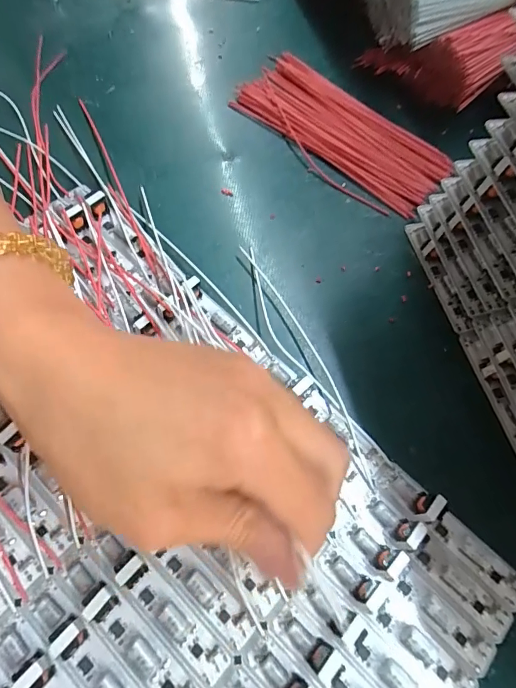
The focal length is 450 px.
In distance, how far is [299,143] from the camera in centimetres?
29.1

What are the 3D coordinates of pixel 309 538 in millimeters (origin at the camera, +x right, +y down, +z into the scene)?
(16, 62, 149)

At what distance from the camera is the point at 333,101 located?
0.305 m

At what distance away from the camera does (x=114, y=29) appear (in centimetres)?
31.1

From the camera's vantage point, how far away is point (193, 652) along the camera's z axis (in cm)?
18.1

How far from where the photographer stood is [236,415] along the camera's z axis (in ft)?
0.438

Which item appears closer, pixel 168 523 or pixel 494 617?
pixel 168 523

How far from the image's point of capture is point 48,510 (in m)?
0.192

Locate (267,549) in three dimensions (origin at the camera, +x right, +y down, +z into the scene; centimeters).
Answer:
(0.3, 6.7, 15.4)

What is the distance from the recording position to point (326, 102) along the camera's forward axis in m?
0.307

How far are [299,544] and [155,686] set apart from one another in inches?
3.42

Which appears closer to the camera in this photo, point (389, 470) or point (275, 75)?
point (389, 470)

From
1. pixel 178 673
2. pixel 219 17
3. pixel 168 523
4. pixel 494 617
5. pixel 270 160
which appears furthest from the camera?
pixel 219 17

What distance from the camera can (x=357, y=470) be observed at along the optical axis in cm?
21.7

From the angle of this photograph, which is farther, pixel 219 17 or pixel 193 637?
pixel 219 17

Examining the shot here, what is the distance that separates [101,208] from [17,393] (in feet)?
0.462

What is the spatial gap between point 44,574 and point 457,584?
169 millimetres

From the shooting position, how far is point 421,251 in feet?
0.877

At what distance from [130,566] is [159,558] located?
0.016 m

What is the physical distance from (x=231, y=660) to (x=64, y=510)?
89 mm

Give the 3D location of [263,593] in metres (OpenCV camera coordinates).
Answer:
(0.002, 0.102, 0.192)

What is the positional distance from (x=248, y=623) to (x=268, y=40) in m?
0.358

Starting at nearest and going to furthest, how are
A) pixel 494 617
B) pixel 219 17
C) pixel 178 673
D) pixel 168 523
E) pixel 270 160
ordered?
pixel 168 523 < pixel 178 673 < pixel 494 617 < pixel 270 160 < pixel 219 17
